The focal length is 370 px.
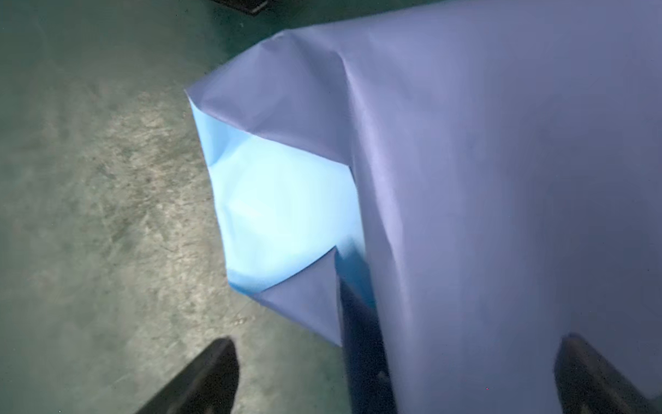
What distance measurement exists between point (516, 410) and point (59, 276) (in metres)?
0.194

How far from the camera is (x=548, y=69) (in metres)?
0.107

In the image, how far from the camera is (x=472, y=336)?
0.106 metres

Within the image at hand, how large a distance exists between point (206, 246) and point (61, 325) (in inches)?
2.60

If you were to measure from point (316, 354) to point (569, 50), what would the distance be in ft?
0.532

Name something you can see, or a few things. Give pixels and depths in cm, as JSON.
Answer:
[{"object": "paper", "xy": [592, 172], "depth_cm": 10.7}]

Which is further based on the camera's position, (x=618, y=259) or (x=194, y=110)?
(x=194, y=110)

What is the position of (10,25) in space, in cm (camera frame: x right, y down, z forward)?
(-15.1, -8.3, 19.2)

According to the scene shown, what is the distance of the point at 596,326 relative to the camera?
106 mm

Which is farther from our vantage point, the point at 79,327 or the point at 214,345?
the point at 79,327

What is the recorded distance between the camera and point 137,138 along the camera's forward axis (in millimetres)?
190

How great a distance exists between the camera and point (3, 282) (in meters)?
0.193

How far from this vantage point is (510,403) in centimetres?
10.7

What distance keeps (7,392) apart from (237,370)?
0.473ft

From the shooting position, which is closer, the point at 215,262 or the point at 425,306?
the point at 425,306

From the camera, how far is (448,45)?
0.352 feet

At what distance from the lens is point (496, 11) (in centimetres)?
10.8

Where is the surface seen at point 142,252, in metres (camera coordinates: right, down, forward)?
(-0.084, 0.017, 0.190)
